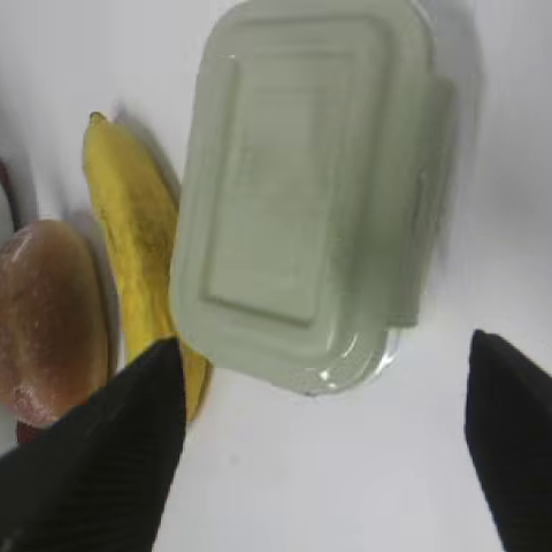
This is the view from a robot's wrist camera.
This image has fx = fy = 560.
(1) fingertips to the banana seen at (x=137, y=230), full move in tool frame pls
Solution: Measured from the fingertips in gripper coordinates, the banana seen at (x=137, y=230) lies 0.087m to the left, 0.029m down and 0.156m forward.
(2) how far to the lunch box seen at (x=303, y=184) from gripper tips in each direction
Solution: It needs 0.006m to the left, 0.014m up and 0.090m forward.
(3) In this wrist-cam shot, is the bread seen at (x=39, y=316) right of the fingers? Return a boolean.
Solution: false
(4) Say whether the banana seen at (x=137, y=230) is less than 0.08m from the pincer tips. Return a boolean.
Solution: false
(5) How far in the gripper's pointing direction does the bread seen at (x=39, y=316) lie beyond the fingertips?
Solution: Roughly 0.152m.
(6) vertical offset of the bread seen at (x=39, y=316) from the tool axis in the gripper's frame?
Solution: In the gripper frame, the vertical correction needed to align with the bread seen at (x=39, y=316) is 0.073m down.
